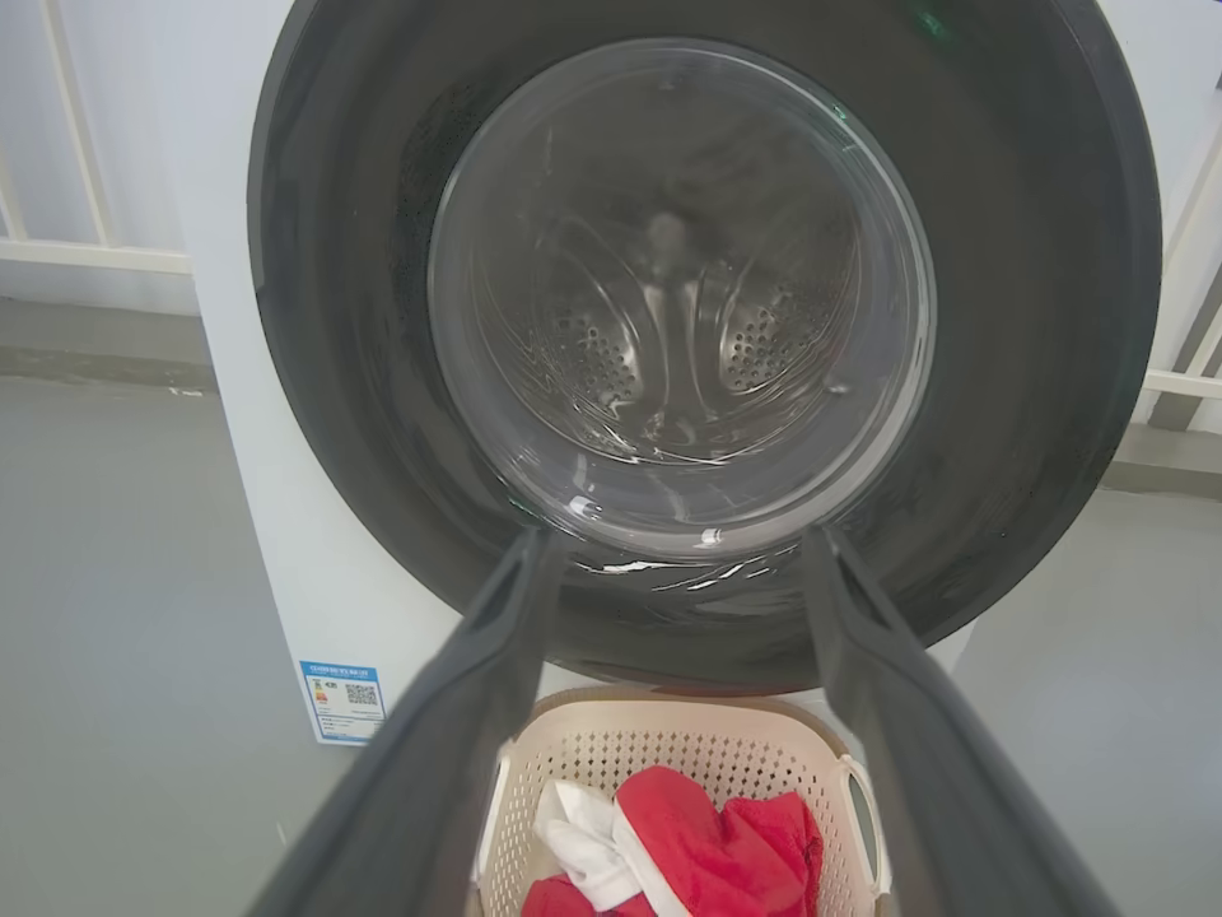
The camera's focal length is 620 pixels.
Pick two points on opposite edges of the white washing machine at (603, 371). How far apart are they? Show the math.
Physical size ≈ 55.6 cm
Edges: (217, 371), (1141, 371)
Size in pixels = 1141 − 217 = 924 px
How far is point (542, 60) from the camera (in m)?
0.314
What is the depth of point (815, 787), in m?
0.523
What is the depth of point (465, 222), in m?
0.376
